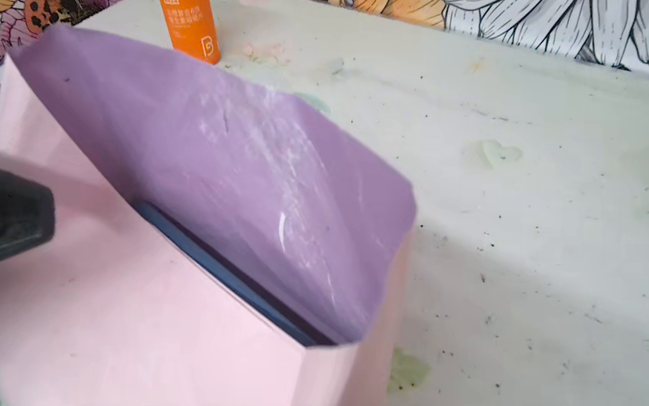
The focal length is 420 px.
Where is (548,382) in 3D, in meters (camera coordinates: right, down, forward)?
(0.131, 0.100, 0.253)

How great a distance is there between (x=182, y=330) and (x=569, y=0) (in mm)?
531

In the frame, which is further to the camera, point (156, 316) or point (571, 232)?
point (571, 232)

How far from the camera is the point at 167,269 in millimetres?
135

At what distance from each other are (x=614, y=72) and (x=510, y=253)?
10.67 inches

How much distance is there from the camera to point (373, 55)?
1.671 ft

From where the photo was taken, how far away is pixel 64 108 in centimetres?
13.8

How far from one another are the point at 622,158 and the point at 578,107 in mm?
71

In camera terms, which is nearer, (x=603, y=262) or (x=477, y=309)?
(x=477, y=309)

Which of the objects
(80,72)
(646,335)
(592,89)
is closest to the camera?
(80,72)

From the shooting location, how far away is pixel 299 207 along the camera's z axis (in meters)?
0.12

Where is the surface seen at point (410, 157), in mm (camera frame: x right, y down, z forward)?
(75, -35, 389)

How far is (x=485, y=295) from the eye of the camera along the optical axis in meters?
0.29

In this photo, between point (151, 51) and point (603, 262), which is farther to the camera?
point (603, 262)

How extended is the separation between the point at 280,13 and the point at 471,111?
0.30m

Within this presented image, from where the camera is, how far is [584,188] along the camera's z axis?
1.177 feet

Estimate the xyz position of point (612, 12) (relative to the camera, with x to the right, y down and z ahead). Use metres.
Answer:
(0.293, -0.180, 0.479)

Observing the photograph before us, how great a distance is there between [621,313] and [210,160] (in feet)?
0.93

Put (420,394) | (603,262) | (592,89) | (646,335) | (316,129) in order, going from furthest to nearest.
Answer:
(592,89), (603,262), (646,335), (420,394), (316,129)

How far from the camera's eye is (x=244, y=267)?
0.14 m

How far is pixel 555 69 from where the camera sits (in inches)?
18.70

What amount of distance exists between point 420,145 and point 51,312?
13.08 inches

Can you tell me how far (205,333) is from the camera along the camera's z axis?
0.12 m
